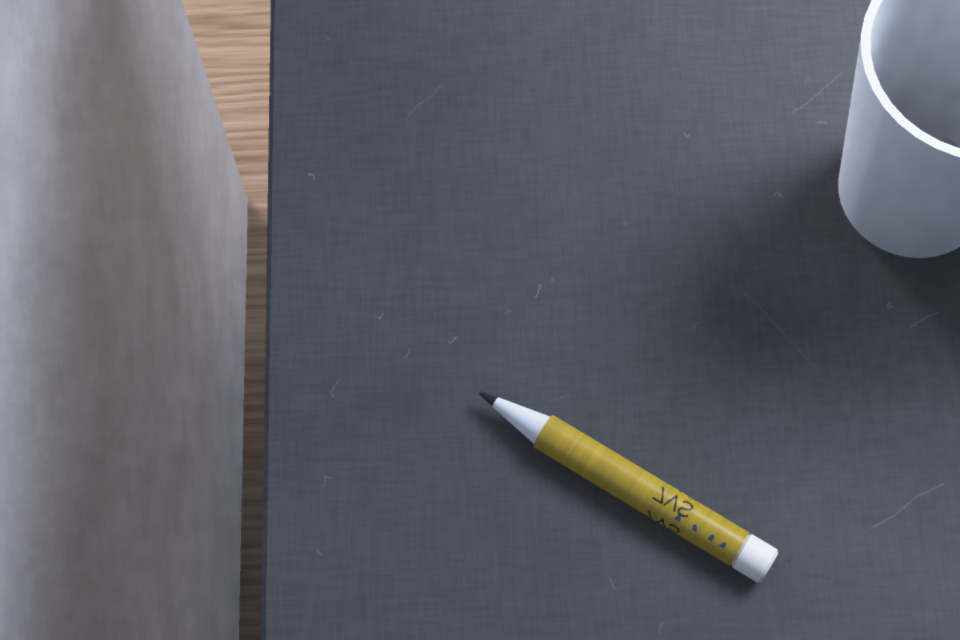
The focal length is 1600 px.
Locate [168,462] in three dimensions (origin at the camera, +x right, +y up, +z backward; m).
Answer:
(-0.219, -0.100, -1.125)

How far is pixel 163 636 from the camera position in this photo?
1085 mm

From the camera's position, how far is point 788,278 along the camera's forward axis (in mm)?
605

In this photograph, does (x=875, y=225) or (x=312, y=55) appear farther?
(x=312, y=55)

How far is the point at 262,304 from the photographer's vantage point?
153.0cm

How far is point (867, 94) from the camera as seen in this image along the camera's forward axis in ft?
1.732

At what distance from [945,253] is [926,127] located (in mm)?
52

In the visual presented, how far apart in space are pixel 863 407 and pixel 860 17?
167mm

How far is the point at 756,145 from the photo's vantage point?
2.056 feet

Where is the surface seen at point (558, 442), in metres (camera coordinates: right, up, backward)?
(0.028, -0.044, -0.569)

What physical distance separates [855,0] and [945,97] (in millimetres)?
69

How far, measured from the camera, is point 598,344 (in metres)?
0.596

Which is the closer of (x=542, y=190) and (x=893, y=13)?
(x=893, y=13)

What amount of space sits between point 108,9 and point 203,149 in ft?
1.103

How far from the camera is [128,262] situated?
1020 millimetres

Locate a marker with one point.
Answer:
[640, 489]

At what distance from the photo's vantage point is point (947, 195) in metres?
0.542

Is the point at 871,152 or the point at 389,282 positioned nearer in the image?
the point at 871,152
